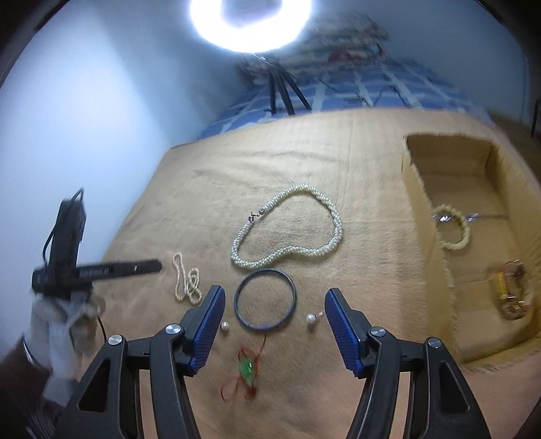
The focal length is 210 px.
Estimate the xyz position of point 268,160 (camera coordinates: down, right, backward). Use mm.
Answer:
(-135, -6, -362)

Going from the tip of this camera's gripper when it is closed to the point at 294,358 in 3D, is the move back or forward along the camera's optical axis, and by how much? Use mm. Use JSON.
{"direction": "forward", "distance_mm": 34}

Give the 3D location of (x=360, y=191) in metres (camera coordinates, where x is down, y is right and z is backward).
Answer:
(-0.057, 0.116, -0.250)

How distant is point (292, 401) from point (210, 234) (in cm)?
24.3

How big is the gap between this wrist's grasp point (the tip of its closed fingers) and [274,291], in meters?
0.085

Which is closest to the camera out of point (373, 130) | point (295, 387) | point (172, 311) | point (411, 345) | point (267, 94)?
point (411, 345)

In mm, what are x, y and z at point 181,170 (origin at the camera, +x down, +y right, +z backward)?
(-168, -233, -486)

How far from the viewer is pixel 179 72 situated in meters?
0.548

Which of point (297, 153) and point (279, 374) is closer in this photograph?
point (279, 374)

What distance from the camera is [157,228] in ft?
1.211

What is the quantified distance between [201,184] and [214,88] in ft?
2.132

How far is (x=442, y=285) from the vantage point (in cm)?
10.9

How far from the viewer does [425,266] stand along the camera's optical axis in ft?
0.529

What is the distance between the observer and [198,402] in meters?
0.158

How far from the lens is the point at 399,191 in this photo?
0.227 metres

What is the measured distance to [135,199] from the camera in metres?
0.512

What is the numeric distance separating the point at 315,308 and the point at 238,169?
11.61 inches

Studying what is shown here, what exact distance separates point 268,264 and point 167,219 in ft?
0.831

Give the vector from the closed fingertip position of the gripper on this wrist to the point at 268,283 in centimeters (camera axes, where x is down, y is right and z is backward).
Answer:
(1.5, -0.4, -9.0)

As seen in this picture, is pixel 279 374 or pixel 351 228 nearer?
pixel 279 374

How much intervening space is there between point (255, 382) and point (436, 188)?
0.302 m

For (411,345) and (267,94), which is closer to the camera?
(411,345)

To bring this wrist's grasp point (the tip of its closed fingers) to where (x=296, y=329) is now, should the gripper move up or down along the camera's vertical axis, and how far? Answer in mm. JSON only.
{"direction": "down", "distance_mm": 51}

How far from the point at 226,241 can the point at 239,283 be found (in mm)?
70

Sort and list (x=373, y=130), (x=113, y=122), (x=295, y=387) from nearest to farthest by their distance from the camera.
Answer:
(x=295, y=387) → (x=373, y=130) → (x=113, y=122)

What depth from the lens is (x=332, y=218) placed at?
240 millimetres

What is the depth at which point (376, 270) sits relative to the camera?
0.184m
